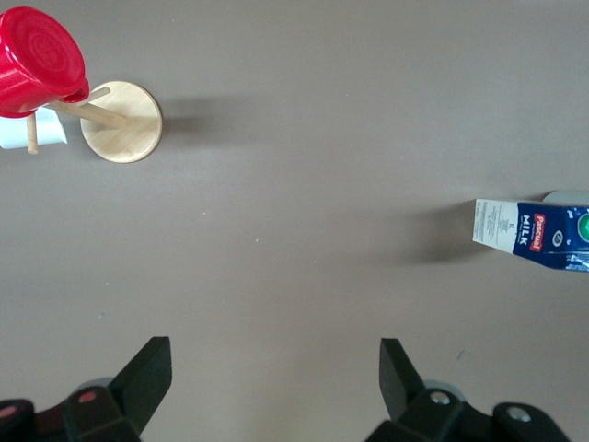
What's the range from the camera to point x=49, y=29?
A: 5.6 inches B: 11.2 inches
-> B
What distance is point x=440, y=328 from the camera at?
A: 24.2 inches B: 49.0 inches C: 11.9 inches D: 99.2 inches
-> A
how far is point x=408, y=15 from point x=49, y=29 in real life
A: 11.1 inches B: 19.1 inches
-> B
